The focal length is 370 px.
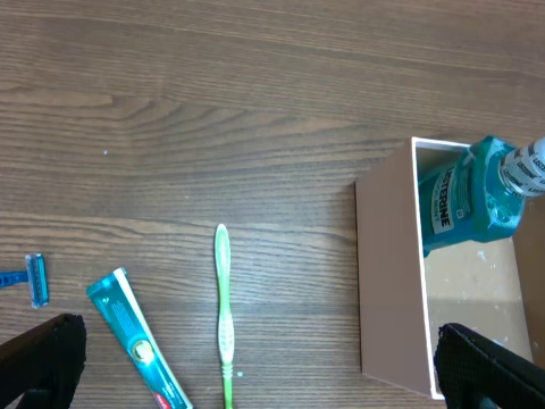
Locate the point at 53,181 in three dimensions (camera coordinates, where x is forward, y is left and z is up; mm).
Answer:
(319, 195, 21)

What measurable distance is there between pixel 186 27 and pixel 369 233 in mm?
289

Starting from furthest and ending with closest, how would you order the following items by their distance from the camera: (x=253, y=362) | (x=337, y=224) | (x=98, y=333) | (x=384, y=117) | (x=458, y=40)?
(x=458, y=40) → (x=384, y=117) → (x=337, y=224) → (x=253, y=362) → (x=98, y=333)

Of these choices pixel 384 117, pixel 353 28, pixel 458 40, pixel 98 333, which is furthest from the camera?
pixel 458 40

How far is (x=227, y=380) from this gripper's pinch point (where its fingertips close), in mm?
237

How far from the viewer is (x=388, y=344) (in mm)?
291

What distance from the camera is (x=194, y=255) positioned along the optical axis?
0.329 metres

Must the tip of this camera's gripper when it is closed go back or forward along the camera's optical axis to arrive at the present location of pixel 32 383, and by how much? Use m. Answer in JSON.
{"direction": "back", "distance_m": 0.023}

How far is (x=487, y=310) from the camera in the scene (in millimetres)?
378

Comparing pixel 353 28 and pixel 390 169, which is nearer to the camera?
pixel 390 169

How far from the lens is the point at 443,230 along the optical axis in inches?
11.64

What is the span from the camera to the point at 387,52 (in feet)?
1.468

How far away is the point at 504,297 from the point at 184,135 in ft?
1.201

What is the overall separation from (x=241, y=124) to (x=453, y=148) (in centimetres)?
19.7

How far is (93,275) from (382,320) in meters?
0.244

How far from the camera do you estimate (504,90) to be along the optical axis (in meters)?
0.472

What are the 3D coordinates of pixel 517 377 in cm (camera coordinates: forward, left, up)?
(6.8, -4.4, -3.1)

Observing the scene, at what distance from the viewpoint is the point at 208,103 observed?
0.375m

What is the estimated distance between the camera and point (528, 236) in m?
0.393

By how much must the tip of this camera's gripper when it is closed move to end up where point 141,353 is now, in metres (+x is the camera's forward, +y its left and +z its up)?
(0.186, 0.098, -0.082)

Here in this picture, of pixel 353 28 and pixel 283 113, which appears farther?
pixel 353 28

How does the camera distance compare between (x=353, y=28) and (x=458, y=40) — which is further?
(x=458, y=40)

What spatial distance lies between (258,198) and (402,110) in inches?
8.02

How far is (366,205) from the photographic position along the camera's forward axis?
0.354 metres

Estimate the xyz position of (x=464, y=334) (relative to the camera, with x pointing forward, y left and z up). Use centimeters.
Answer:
(8.5, -4.4, -3.0)

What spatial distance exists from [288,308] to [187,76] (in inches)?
9.95

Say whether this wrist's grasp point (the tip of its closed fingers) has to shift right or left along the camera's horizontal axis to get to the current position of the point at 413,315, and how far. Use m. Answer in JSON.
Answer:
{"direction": "right", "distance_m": 0.104}
